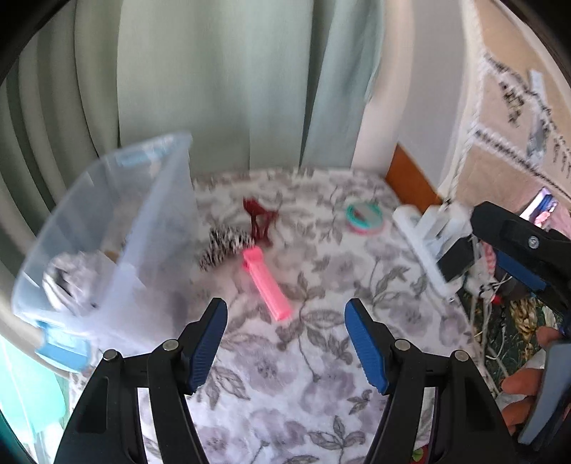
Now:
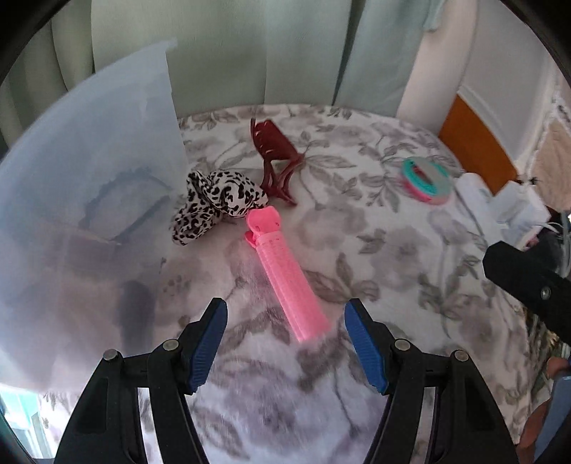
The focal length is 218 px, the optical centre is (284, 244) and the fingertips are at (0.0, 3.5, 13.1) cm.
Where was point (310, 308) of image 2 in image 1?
[282, 303]
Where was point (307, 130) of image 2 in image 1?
[280, 190]
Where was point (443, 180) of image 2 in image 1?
[376, 217]
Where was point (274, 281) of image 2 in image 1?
[261, 289]
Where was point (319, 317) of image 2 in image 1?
[287, 308]
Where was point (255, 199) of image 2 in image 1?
[247, 242]
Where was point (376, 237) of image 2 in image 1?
[324, 260]
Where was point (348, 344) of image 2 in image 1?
[306, 323]
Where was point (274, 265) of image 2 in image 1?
[260, 280]
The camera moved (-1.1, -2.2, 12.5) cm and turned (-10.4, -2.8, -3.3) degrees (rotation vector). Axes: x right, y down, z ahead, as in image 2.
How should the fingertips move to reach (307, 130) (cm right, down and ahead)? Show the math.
Match in image 1: (280, 190)
Lens distortion: too large to triangulate
Depth by eye ≈ 29.4 cm
Right of the camera ≈ 3.5 cm
Down from the camera ≈ -17.2 cm
Offset = (right, down, depth) − fingertips = (3.5, -17.2, 29.4) − (0.0, 3.5, 13.1) = (3.5, -20.7, 16.3) cm
Between the fingers? no
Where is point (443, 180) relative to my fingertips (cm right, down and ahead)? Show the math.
Match in image 1: (376, 217)
Lens distortion: too large to triangulate
Depth by eye ≈ 22.1 cm
Right of the camera ≈ 21.0 cm
Down from the camera ≈ -8.4 cm
Offset = (right, down, depth) − fingertips = (21.0, -8.4, 22.1) − (0.0, 3.5, 13.1) = (21.0, -11.9, 9.0) cm
Between the fingers? no
